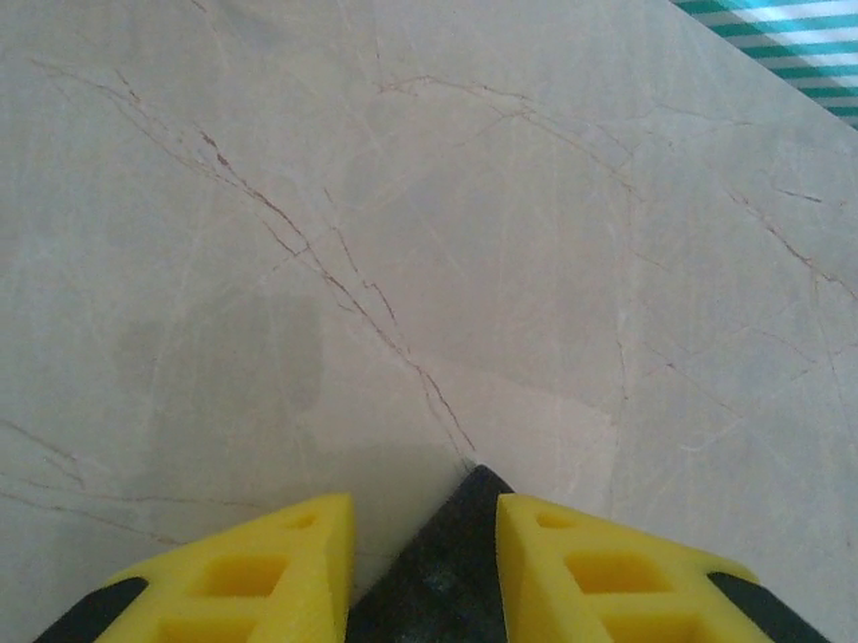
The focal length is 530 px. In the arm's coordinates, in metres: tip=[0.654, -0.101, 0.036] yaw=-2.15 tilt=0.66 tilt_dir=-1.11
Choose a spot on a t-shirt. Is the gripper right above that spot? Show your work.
T-shirt: pixel (449, 576)
Where the gripper would land: (414, 514)
Gap right in the image ≈ 0.006 m
Gap up in the image ≈ -0.011 m
Image right, in the arm's axes = (cos(yaw), sin(yaw)) = (cos(-2.15), sin(-2.15)) = (-0.547, -0.837)
Image up, in the arm's axes = (-sin(yaw), cos(yaw)) = (0.837, -0.547)
Move = gap right × image right + gap up × image up = 0.006 × (-0.547, -0.837) + (-0.011) × (0.837, -0.547) = (-0.012, 0.001) m
New position = tip + move = (0.654, -0.101) + (-0.012, 0.001) = (0.642, -0.100) m
Distance to move = √((-0.012)² + 0.001²) = 0.012 m
Lined up (within 0.02 m)? 0.012 < 0.02, so yes
